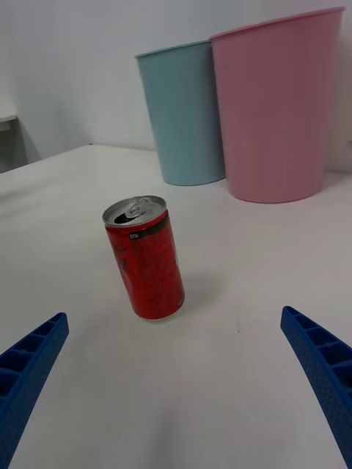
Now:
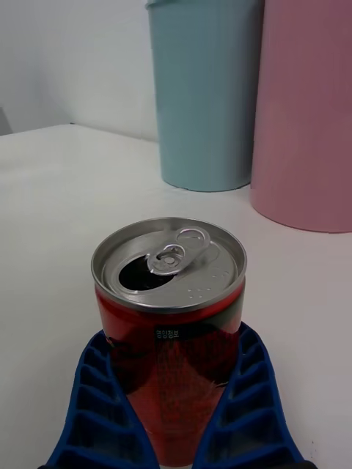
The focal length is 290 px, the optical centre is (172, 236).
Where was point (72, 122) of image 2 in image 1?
[90, 143]
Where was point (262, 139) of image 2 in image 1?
[224, 142]
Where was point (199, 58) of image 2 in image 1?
[175, 90]
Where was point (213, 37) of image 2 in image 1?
[183, 75]
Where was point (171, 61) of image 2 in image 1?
[156, 93]
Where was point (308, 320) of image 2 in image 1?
[247, 254]
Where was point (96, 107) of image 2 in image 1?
[109, 128]
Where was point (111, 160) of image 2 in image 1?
[123, 170]
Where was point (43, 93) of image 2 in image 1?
[64, 121]
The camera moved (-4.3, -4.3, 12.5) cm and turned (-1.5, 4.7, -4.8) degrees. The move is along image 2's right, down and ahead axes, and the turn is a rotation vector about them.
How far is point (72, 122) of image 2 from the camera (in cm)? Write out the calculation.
Match in image 1: (90, 143)
Lens distortion: small
With the camera's turn undone = (90, 143) rotated by (1.5, -4.7, 4.8) degrees = (72, 124)
Parallax in y = 124 - 122 = 2 px, too small to triangulate
Estimated depth ≈ 89.3 cm
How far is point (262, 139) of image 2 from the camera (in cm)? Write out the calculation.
Match in image 1: (224, 142)
Lens distortion: small
With the camera's turn undone = (224, 142) rotated by (1.5, -4.7, 4.8) degrees = (208, 138)
Parallax in x = 208 - 262 = -54 px
Pixels from centre = 208 - 172 = 36 px
Depth = (focal length * move right - pixels from centre * move ahead) / parallax = (290 * (-4.3) - 36 * 12.5) / (-54) = (-1247 - 450) / (-54) = -1697 / (-54) = 31.4 cm
